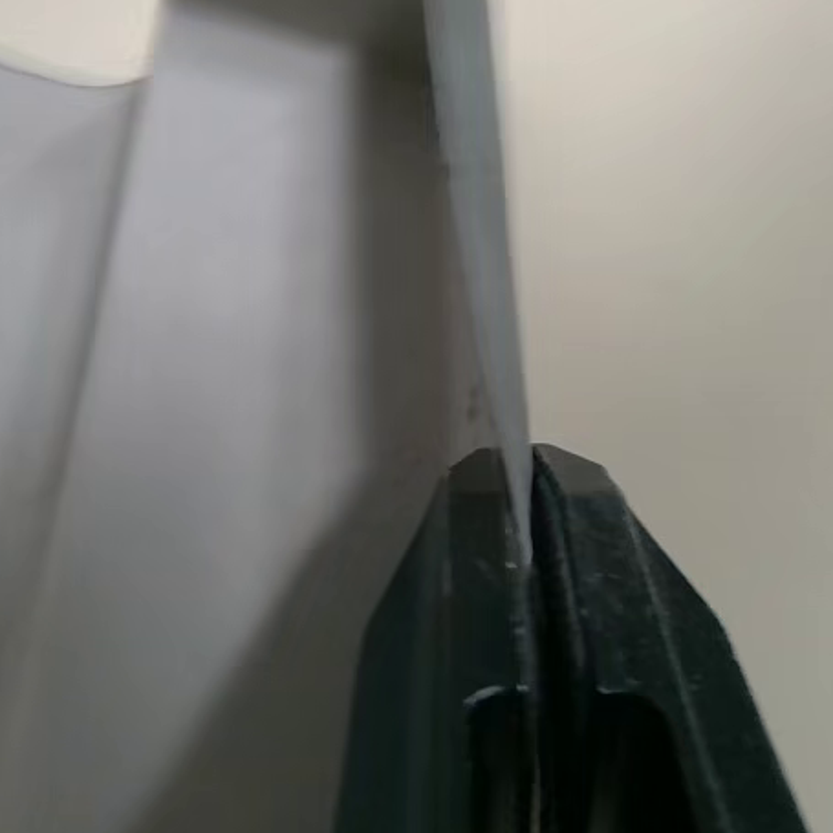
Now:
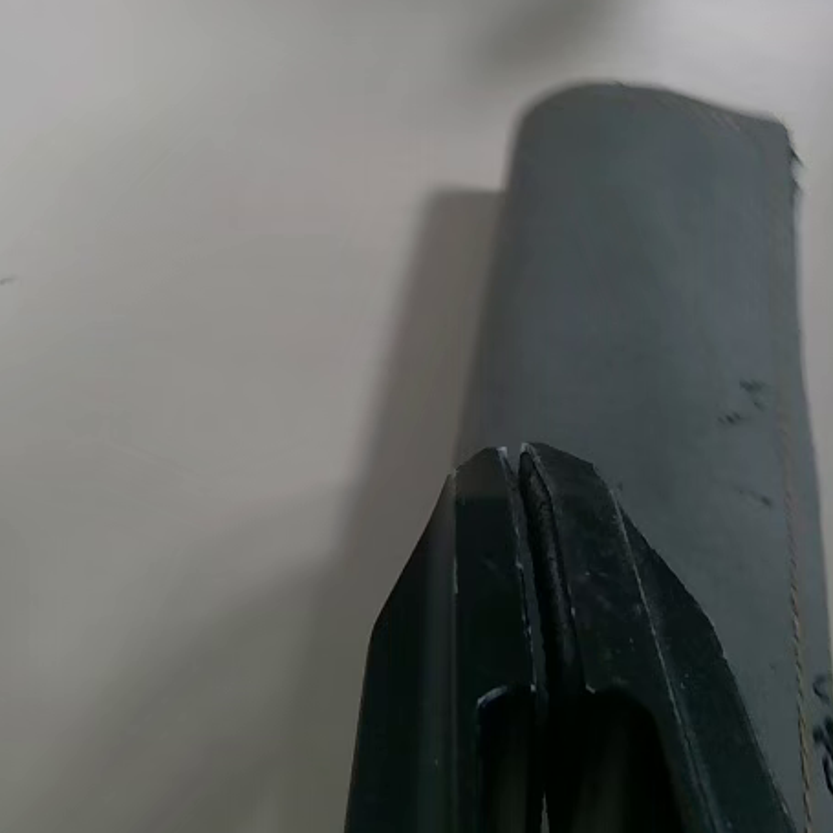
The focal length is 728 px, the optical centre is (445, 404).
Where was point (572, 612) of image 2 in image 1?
on the gripper
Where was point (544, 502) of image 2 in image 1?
on the gripper
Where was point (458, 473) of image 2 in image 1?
on the gripper
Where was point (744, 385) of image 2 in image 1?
out of view
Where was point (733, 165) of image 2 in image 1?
out of view
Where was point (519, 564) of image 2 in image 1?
on the gripper
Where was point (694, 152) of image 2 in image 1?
out of view
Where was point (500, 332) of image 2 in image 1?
out of view
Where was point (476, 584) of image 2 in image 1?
on the gripper
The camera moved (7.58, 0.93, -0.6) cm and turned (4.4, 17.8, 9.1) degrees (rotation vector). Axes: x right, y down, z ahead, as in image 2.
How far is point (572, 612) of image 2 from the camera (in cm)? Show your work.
Same point in image 1: it moves with the camera, so can't triangulate
Depth by eye ≈ 6.2 cm
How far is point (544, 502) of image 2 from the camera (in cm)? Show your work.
Same point in image 1: it moves with the camera, so can't triangulate
Depth by eye ≈ 7.4 cm
